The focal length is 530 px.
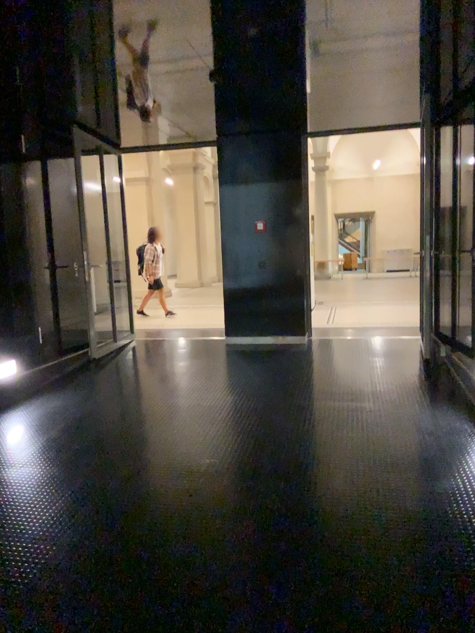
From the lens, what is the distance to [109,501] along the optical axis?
9.68ft

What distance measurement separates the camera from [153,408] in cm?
443

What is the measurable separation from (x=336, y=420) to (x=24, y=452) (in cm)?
224

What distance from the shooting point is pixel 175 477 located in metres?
3.19

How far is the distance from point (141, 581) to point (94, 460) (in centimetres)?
133

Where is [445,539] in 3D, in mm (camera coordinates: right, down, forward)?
(967, 1049, 2459)

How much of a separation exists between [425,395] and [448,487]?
148 centimetres

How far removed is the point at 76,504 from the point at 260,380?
7.61ft

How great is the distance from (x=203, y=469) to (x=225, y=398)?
1307 mm

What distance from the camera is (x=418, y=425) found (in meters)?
3.74

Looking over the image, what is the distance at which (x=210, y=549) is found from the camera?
2.48 metres

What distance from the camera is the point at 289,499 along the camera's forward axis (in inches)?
113

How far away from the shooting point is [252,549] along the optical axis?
2465mm

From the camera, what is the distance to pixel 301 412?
13.5ft

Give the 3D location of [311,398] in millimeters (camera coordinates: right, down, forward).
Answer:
(616, 702, 4426)

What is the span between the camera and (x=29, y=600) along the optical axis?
2199 millimetres

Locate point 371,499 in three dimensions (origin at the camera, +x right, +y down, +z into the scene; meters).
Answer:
(0.71, 0.99, 2.82)
